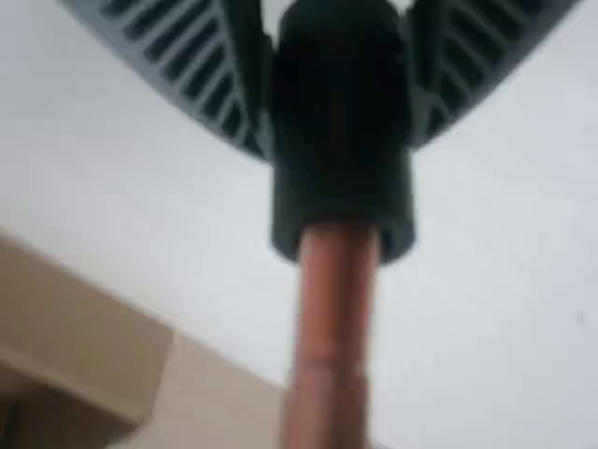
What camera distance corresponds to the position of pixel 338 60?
0.250ft

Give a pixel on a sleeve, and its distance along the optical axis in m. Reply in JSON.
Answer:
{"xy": [342, 192], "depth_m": 0.070}

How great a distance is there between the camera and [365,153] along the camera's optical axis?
2.82 inches

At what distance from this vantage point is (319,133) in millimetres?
73

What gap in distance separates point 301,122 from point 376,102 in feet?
0.04

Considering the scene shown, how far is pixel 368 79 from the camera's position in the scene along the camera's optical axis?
0.07 m

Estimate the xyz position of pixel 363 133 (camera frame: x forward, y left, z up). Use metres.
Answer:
(0.072, -0.009, 0.016)

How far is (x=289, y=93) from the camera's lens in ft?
0.26

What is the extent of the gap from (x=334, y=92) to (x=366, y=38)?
1.3 cm

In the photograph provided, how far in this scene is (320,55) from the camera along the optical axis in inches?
3.05

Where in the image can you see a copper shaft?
(336, 318)

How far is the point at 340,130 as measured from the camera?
72 mm

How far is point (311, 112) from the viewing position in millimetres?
75

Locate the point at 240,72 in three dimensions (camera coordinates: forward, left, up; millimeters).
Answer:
(73, 12, 26)
